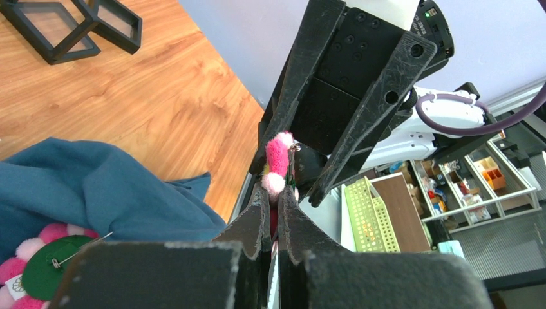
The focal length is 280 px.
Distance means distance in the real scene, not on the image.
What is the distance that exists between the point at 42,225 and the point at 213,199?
0.250 m

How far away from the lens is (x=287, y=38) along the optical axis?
2.189 ft

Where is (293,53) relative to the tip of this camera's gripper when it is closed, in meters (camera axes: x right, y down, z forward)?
(0.011, -0.081, 0.020)

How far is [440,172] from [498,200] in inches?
35.65

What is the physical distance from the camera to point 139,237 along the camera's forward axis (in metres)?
0.185

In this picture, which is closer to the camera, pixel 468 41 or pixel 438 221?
pixel 468 41

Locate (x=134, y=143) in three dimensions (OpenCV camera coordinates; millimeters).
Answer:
(-184, -17, 356)

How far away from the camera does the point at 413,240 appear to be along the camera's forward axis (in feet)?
11.003

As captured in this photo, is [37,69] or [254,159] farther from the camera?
[37,69]

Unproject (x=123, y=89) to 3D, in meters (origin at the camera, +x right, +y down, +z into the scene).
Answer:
(-0.212, -0.093, 0.379)

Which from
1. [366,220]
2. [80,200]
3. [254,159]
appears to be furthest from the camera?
[366,220]

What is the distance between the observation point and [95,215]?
18.2 cm

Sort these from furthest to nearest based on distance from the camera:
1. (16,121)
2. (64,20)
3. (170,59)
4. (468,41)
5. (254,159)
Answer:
(468,41), (170,59), (64,20), (16,121), (254,159)

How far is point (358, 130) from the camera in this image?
0.526 feet

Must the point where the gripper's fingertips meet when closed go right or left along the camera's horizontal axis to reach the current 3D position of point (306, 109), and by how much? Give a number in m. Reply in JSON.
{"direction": "right", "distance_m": 0.022}

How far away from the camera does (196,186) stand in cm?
39.1

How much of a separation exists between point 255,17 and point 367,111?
0.580 m

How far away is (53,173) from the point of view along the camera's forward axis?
20.0 centimetres

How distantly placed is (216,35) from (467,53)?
1.960 feet

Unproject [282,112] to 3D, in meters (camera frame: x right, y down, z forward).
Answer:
(0.002, -0.025, 0.158)

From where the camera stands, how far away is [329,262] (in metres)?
0.033

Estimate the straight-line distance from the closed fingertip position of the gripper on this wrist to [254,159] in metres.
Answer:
0.020

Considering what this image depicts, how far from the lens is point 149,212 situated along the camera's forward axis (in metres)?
0.210

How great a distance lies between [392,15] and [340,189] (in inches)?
32.15

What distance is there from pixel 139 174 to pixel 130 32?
0.304 meters

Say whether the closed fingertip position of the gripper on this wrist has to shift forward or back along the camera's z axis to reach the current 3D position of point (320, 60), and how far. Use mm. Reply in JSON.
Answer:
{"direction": "forward", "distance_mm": 27}

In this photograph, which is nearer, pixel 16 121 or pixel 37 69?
pixel 16 121
